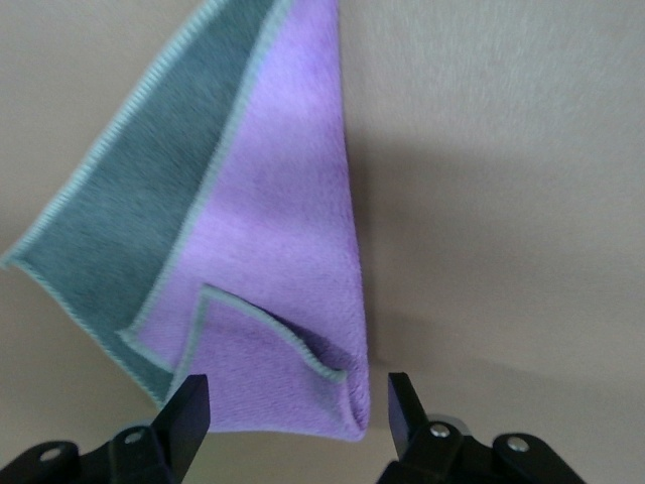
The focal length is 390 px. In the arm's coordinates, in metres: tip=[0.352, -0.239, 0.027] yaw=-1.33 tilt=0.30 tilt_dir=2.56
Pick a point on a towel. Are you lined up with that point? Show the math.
Towel: at (196, 244)
Spot straight below the gripper: (320, 335)
Error right in the image ≈ -0.064 m
Error up in the image ≈ 0.046 m
Image right, in the arm's axes = (cos(yaw), sin(yaw)) = (cos(-1.33), sin(-1.33)) = (0.238, -0.971)
Image up, in the arm's axes = (-sin(yaw), cos(yaw)) = (0.971, 0.238)
Move = error right × image right + error up × image up = -0.064 × (0.238, -0.971) + 0.046 × (0.971, 0.238) = (0.029, 0.073) m
Target = tip + move = (0.352, -0.239) + (0.029, 0.073) = (0.381, -0.166) m
Length of the move = √(0.029² + 0.073²) = 0.079 m
Lined up (within 0.02 m)? 0.079 ≥ 0.02, so no
